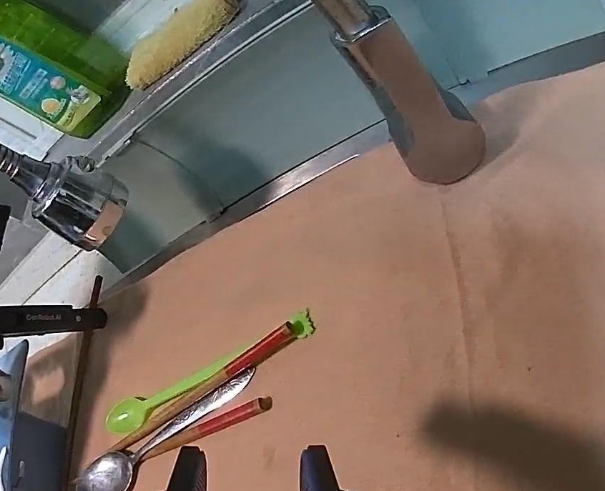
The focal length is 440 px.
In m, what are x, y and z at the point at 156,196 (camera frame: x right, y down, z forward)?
(-0.118, -0.043, 0.350)

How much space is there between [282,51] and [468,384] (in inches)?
8.72

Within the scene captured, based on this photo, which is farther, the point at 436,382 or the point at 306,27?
the point at 306,27

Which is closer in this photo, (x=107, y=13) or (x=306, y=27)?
(x=306, y=27)

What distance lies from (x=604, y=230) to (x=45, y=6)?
52.5cm

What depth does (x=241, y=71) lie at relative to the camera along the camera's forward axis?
277 mm

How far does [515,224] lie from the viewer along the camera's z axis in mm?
192

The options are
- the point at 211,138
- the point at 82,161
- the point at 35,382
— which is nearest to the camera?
the point at 82,161

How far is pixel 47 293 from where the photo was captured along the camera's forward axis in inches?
20.72

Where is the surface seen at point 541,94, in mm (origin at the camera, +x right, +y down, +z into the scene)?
(133, -91, 213)

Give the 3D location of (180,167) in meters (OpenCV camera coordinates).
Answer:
(-0.092, -0.063, 0.333)

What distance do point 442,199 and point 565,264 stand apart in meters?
0.07

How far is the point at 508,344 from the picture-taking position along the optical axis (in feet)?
0.56

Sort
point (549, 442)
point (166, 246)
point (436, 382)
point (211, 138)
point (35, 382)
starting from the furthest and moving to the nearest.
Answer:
1. point (35, 382)
2. point (166, 246)
3. point (211, 138)
4. point (436, 382)
5. point (549, 442)

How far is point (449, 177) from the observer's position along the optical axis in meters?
0.22

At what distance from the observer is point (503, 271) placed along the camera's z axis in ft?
0.61

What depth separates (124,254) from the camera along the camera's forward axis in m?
0.40

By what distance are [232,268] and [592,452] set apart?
230mm

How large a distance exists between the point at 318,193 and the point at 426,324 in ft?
0.36

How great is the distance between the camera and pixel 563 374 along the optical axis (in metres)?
0.15

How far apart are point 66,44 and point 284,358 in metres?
0.40

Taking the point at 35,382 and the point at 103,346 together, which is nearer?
the point at 103,346

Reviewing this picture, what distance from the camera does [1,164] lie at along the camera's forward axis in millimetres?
206
